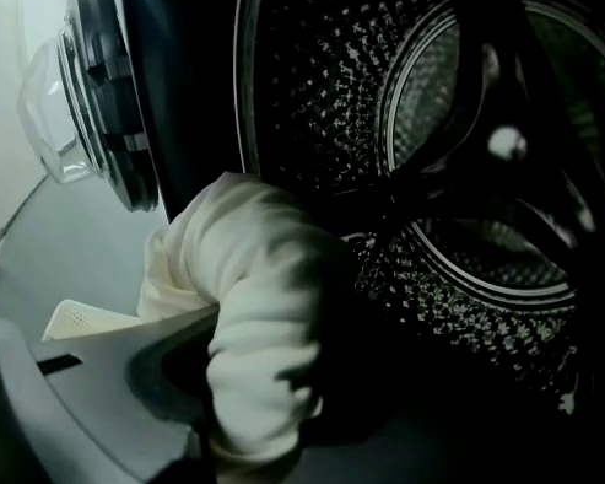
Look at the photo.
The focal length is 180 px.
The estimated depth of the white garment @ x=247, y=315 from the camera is 73 mm.
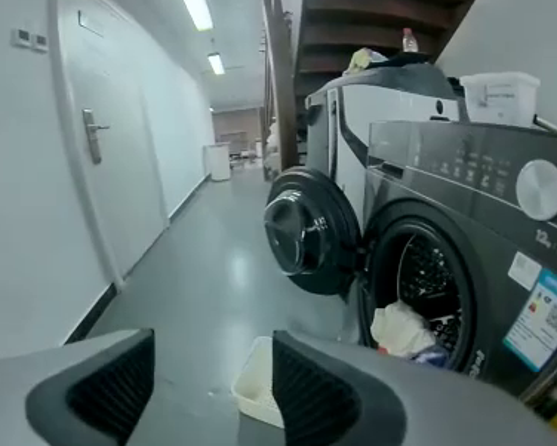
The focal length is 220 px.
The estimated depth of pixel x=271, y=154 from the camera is 2331 mm.
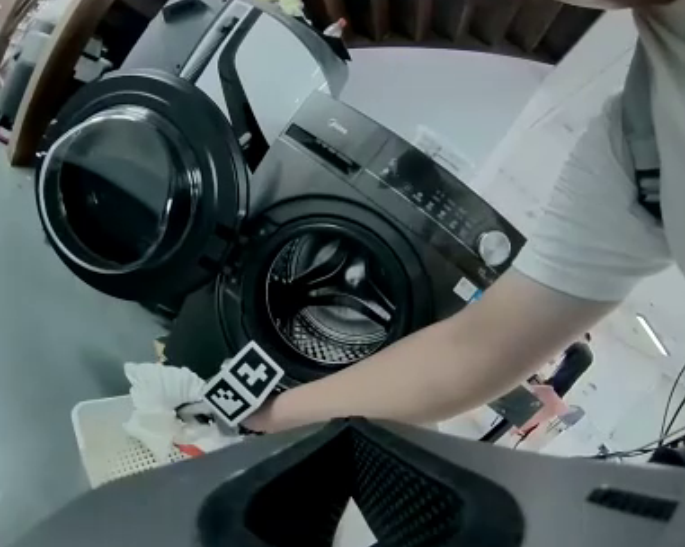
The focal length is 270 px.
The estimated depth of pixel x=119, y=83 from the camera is 354 mm.
